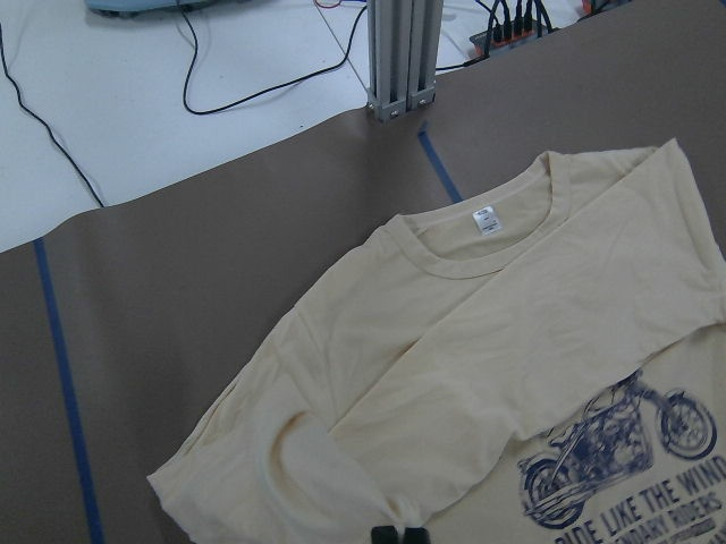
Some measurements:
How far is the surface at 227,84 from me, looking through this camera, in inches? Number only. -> 28.8
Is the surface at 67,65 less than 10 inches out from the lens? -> nope
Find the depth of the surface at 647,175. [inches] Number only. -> 20.6
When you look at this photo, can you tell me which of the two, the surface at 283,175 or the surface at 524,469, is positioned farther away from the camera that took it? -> surface at 283,175
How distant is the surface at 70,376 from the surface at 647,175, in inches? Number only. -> 22.8
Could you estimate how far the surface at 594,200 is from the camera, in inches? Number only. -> 20.3
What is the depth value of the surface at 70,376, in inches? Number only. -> 18.6
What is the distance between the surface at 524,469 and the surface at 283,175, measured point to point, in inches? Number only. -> 14.0
